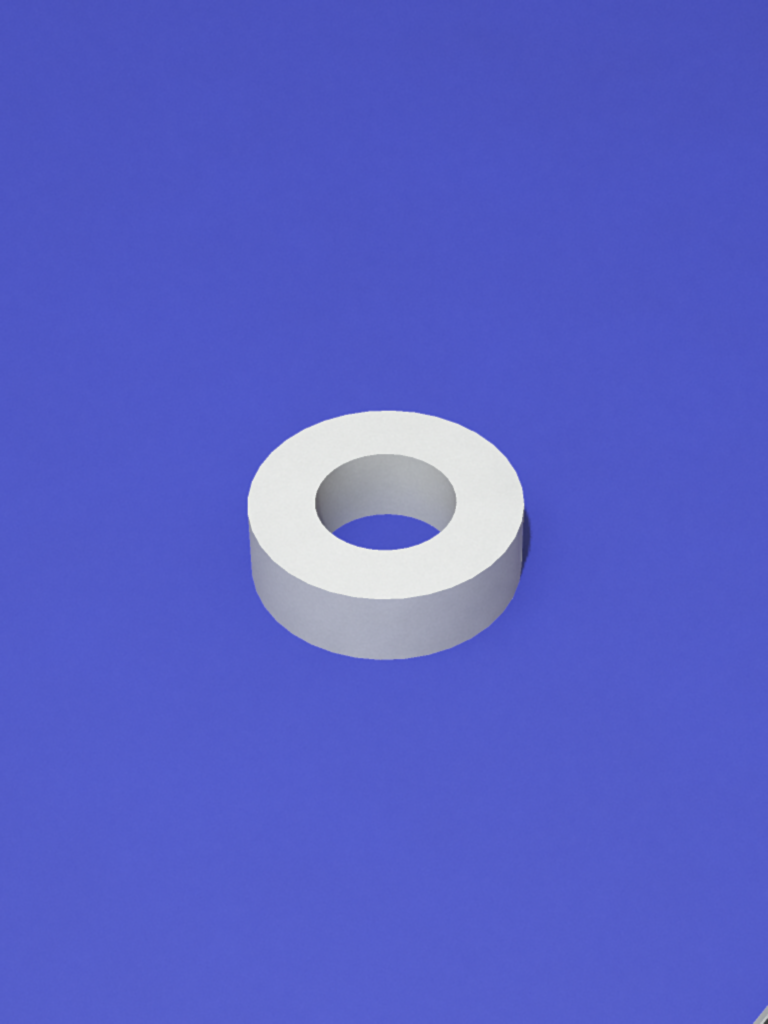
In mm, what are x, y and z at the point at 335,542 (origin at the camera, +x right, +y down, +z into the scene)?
(-11, 7, 546)

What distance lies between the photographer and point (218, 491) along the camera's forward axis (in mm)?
587

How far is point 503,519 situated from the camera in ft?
1.807

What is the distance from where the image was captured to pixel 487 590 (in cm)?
54.5

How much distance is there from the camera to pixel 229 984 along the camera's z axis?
0.483m

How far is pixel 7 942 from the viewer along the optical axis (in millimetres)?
491

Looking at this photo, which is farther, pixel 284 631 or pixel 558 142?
pixel 558 142

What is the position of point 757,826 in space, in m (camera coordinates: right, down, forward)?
(0.077, 0.065, 0.510)

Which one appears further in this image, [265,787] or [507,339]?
[507,339]

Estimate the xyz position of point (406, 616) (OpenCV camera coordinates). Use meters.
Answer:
(0.005, 0.023, 0.537)

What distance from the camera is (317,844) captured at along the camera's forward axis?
508 millimetres

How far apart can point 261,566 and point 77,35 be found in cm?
24.7

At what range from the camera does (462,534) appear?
0.548 metres

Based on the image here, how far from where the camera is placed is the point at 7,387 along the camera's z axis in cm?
61.5

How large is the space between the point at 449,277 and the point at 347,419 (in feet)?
0.277

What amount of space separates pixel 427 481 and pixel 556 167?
0.148m

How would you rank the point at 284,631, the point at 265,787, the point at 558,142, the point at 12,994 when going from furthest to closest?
the point at 558,142, the point at 284,631, the point at 265,787, the point at 12,994

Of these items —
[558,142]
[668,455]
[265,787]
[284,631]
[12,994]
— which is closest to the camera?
[12,994]

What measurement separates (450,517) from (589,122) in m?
0.176

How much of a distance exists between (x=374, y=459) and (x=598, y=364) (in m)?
0.080

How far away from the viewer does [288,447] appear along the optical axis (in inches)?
22.41

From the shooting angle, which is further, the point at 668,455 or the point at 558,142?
the point at 558,142

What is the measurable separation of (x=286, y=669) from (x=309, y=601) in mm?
16
